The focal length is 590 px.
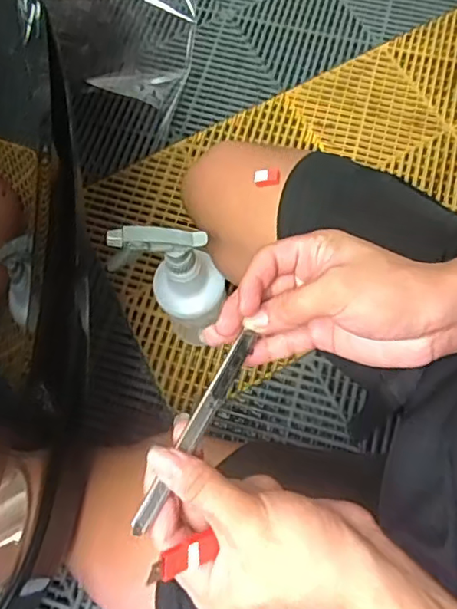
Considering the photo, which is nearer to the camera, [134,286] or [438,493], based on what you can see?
[438,493]

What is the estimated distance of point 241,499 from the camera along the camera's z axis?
0.333 m

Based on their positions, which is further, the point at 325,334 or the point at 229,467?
the point at 229,467

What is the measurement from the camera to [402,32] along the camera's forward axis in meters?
0.964

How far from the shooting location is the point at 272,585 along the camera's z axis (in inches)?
12.65

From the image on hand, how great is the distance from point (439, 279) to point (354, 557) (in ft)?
0.515

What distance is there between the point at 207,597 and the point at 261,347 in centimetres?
14.3

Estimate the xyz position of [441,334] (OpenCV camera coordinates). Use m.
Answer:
(0.127, 0.017, 0.351)

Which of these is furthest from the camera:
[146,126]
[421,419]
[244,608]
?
[146,126]

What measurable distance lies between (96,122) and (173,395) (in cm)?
46.1

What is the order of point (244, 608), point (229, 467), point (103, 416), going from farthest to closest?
1. point (103, 416)
2. point (229, 467)
3. point (244, 608)

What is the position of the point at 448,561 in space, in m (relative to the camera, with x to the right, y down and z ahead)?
(0.137, 0.157, 0.384)

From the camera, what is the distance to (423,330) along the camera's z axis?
0.345 metres

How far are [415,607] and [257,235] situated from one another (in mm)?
336

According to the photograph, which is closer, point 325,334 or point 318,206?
point 325,334

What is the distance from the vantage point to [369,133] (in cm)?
92.1

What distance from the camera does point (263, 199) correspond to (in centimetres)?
56.8

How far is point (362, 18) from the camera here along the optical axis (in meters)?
0.980

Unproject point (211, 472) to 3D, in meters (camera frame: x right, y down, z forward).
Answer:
(-0.009, 0.092, 0.346)

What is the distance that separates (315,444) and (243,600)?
1.522ft

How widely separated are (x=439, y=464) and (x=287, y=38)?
804mm

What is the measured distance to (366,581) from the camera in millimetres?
316

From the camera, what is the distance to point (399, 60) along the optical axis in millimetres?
943
